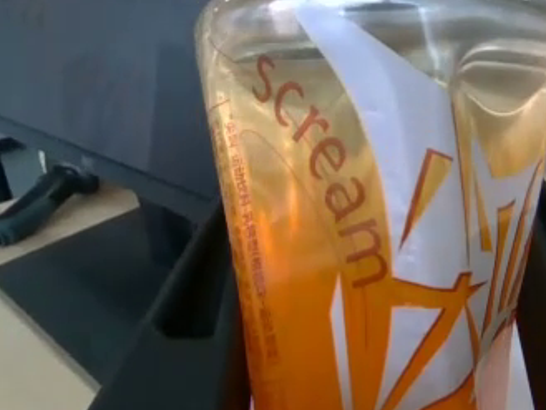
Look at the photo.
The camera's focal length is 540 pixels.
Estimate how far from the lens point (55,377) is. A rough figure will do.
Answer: 35 cm
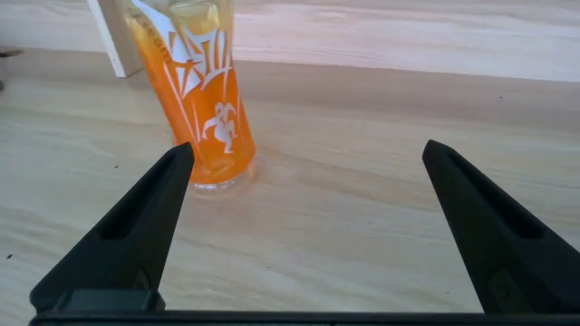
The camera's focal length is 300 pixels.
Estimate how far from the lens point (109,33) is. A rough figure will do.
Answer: 40 cm
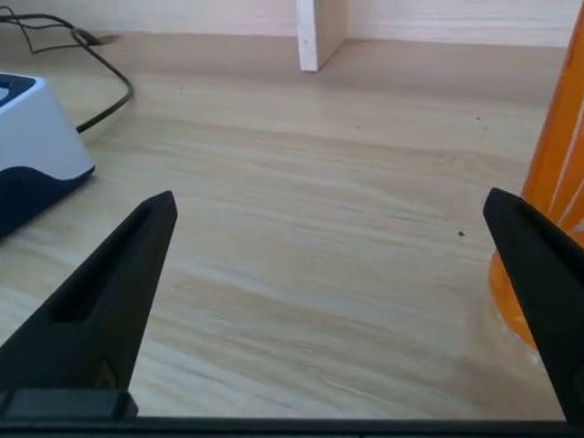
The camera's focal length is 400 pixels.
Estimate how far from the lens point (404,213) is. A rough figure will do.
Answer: 21 cm
